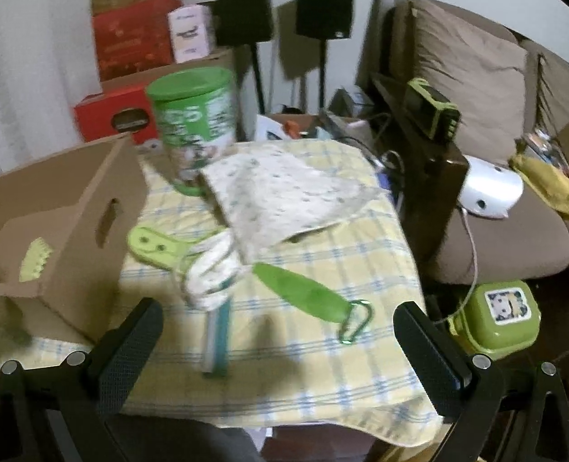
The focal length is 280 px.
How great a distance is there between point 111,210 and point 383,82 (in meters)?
0.88

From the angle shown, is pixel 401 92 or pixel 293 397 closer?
pixel 293 397

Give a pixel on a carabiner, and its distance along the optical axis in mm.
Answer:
[367,315], 233 mm

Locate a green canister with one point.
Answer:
[196,128]

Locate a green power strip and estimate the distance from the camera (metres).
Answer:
[155,243], 0.255 metres

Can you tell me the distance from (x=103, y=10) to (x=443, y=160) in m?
0.91

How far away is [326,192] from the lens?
0.30m

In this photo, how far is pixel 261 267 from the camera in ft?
0.89

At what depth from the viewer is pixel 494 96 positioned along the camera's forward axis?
66.1cm

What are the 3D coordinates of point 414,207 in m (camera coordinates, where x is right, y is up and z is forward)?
(0.270, 0.047, 0.535)

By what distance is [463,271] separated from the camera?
528mm

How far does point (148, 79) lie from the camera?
23.76 inches

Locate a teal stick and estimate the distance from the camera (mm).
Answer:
(218,340), 211 mm

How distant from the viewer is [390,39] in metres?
0.81

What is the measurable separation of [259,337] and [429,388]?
16.8 centimetres

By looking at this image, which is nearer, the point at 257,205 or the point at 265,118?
the point at 257,205

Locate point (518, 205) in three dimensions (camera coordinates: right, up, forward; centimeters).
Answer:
(67.1, 6.2, 58.6)

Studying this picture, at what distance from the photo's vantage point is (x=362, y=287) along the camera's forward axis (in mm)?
253

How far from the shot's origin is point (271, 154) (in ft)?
1.01

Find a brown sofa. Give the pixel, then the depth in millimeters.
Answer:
(516, 212), 569 millimeters

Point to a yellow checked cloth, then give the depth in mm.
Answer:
[313, 354], 210 mm

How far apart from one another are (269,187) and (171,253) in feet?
0.39

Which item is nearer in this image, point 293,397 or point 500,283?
point 293,397
